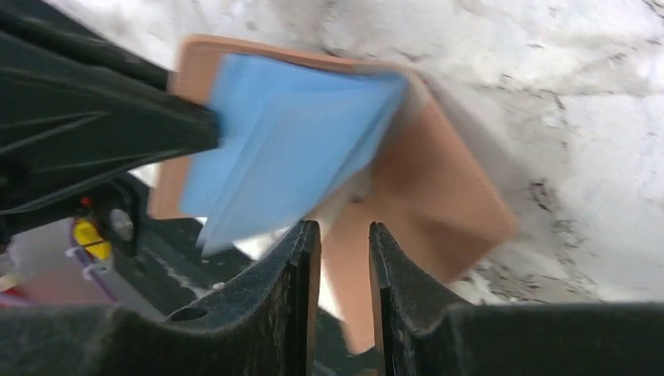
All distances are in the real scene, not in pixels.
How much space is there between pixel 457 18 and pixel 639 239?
103 millimetres

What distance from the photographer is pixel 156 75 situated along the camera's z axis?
5.79 inches

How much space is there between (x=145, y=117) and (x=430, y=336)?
12.9 centimetres

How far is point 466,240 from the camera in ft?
0.579

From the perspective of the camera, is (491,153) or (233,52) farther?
(491,153)

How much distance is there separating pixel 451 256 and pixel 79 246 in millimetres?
439

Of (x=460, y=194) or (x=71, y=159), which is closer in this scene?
(x=71, y=159)

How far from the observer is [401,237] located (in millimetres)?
194

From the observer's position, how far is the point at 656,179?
13.4 centimetres

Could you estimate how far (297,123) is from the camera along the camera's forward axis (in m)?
0.138

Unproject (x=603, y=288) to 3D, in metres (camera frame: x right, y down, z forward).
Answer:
(0.102, 0.038, 0.156)

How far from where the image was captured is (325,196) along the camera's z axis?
178 millimetres

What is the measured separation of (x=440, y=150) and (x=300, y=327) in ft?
0.331

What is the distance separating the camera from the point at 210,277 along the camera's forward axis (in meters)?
0.334

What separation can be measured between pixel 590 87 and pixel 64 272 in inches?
23.19

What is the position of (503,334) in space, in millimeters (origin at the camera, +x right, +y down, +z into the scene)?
(13, 11, 32)

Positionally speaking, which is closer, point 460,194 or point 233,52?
point 233,52

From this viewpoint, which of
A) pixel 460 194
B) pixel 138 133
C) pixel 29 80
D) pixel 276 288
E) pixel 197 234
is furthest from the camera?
pixel 197 234

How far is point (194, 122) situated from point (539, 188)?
12.8 cm

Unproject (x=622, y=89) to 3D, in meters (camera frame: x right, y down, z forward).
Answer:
(0.095, -0.032, 0.133)

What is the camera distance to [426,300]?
0.261 ft

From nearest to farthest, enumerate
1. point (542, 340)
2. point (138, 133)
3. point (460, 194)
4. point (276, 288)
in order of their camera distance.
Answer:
point (542, 340) → point (276, 288) → point (138, 133) → point (460, 194)

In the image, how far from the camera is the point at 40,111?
135 mm
